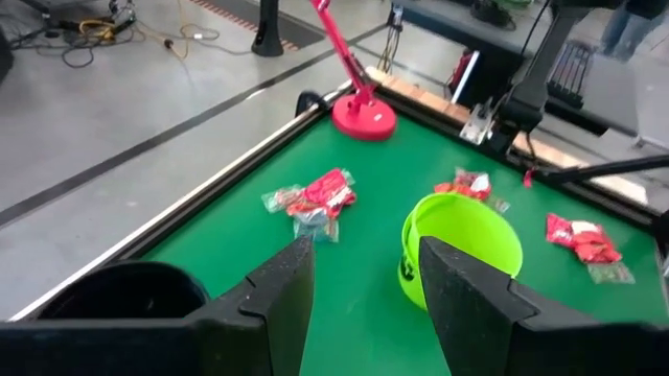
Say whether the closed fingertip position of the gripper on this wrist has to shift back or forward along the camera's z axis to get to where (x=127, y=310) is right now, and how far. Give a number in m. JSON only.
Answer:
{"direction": "forward", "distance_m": 0.243}

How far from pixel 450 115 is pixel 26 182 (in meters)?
1.792

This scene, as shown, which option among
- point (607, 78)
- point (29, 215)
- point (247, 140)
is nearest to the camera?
point (607, 78)

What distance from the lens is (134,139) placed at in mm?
1797

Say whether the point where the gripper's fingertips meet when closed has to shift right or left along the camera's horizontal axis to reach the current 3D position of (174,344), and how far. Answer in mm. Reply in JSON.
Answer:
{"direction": "left", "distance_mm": 27}

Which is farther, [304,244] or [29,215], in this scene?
[29,215]

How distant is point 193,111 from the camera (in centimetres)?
205.8

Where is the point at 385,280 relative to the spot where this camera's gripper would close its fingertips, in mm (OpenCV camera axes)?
(60, 112, 389)

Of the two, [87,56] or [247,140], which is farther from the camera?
[87,56]

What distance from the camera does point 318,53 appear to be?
292.9 centimetres

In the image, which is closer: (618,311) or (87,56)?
(618,311)

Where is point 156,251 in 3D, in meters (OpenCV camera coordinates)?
(-0.251, 0.083, 0.466)

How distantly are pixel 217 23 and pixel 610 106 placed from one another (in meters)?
3.019

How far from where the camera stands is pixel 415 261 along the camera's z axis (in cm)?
41.9

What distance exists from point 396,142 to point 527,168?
0.296 meters

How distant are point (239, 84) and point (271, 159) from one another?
1947mm

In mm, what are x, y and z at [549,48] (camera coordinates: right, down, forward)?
(421, -285, 667)

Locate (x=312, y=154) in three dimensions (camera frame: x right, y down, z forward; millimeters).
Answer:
(-50, -73, 665)

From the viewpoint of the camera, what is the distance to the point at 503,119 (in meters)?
0.705

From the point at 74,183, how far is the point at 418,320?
1702 mm

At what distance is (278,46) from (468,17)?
2.115m

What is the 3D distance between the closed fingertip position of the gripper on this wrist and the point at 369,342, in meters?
0.367

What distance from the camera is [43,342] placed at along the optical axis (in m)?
0.035

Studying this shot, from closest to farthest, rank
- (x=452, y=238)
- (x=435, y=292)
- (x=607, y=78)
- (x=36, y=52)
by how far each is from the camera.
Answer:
(x=435, y=292)
(x=452, y=238)
(x=607, y=78)
(x=36, y=52)

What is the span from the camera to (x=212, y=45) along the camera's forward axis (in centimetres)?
268.9

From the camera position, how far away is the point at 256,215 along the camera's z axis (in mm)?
537

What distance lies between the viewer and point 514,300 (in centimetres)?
6.5
